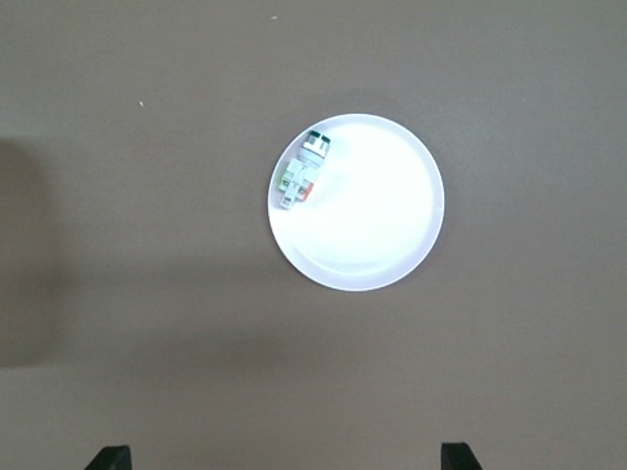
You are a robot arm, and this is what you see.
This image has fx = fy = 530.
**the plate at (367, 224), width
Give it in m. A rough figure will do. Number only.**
0.18

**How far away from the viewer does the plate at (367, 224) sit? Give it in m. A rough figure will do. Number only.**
0.57

